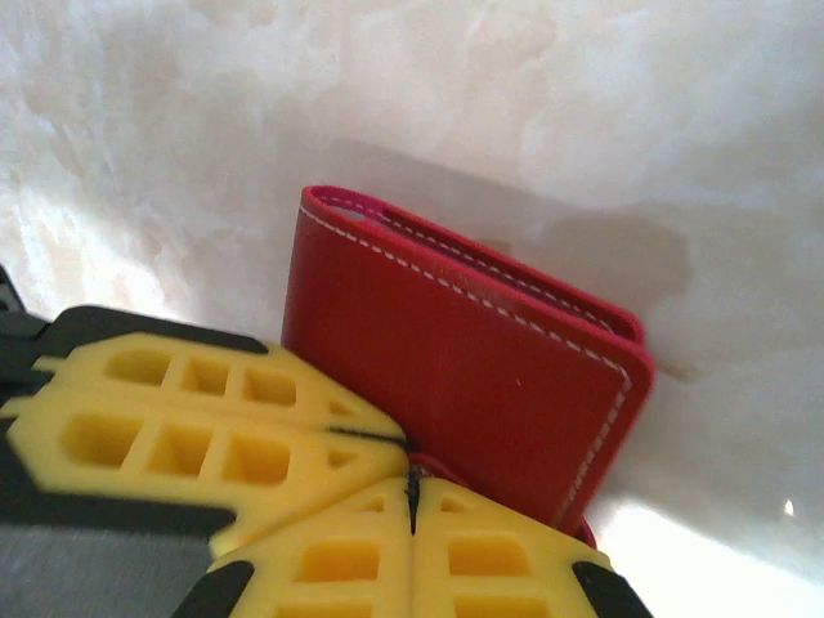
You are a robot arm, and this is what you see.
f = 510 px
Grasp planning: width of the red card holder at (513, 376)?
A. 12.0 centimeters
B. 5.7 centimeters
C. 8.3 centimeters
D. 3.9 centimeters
D.
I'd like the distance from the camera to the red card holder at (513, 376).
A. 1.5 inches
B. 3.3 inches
B.
